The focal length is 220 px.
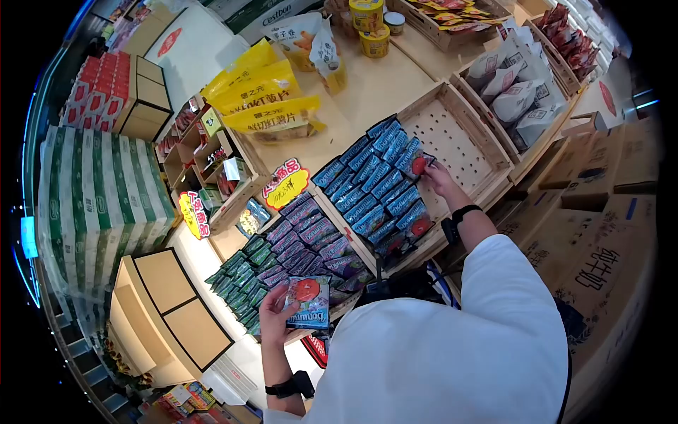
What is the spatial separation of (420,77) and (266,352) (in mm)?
1012

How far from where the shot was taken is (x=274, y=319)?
16.46 inches

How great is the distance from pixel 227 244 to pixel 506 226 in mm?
1138

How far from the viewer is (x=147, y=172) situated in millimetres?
1232

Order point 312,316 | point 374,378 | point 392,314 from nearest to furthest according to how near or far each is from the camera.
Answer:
point 374,378
point 392,314
point 312,316

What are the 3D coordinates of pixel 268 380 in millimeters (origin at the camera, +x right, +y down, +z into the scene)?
(-165, 376, 349)

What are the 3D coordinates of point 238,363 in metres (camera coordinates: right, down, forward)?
(-1.039, 1.521, 1.571)

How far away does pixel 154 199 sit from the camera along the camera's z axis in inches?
49.19

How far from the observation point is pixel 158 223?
1.244 m

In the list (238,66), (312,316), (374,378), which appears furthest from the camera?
(238,66)

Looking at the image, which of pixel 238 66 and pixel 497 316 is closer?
pixel 497 316

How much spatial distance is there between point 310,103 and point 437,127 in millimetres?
448

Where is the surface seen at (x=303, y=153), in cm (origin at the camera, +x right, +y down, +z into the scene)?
(-15.0, -21.2, 78.6)

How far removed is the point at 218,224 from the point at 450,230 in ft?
2.794

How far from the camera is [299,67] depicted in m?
0.725

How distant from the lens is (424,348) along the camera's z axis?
22.3cm

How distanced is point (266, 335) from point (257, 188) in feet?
1.776

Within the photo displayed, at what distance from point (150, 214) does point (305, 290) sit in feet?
5.042

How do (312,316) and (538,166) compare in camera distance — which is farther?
(538,166)

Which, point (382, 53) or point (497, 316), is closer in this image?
point (497, 316)

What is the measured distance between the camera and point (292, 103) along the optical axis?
22.61 inches

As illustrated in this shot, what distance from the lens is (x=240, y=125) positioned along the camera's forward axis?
0.607 m

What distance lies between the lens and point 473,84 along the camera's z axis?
22.22 inches
